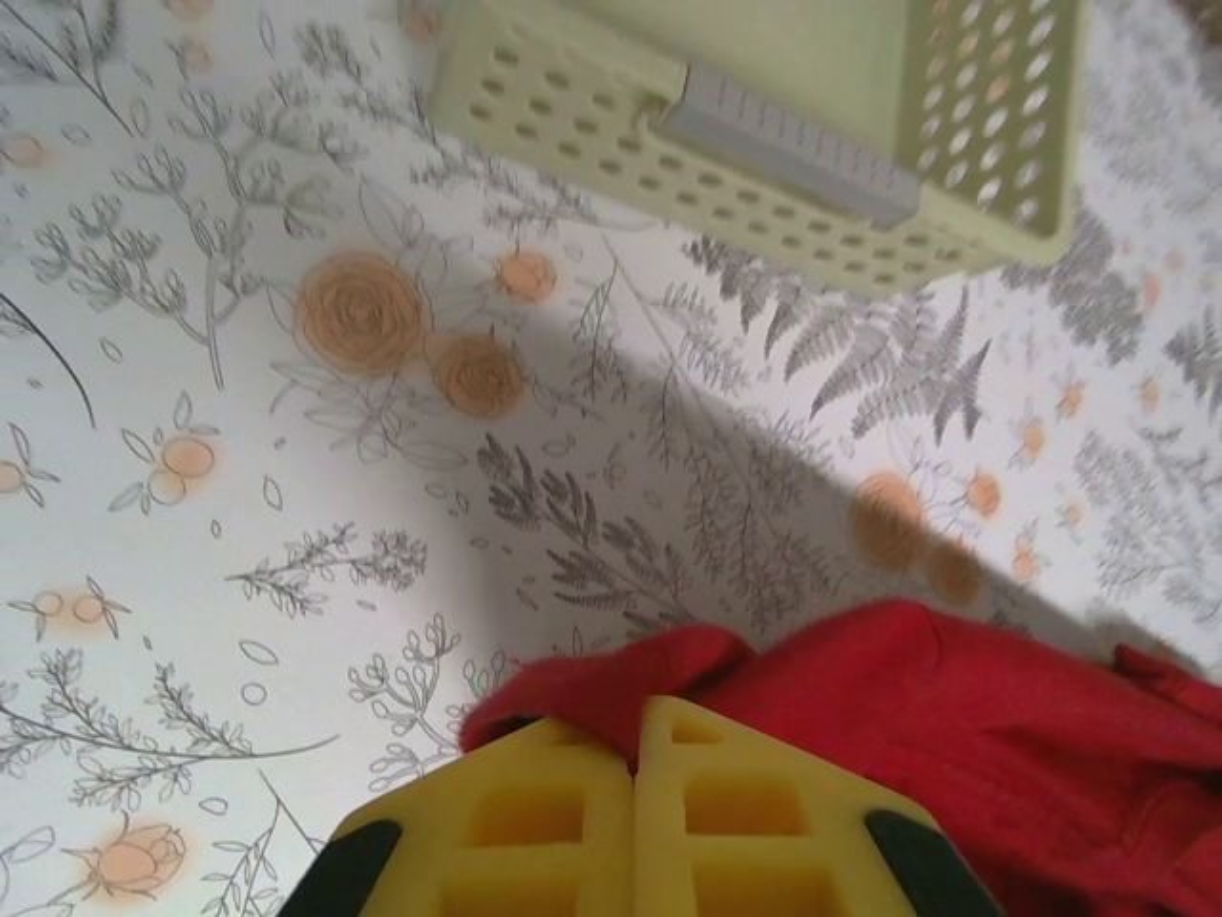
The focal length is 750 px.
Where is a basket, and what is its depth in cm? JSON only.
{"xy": [881, 109], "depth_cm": 32.9}
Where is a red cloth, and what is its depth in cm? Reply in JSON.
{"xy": [1072, 772], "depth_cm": 29.0}
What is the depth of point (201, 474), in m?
0.21
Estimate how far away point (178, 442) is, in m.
0.21
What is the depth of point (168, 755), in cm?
19.9
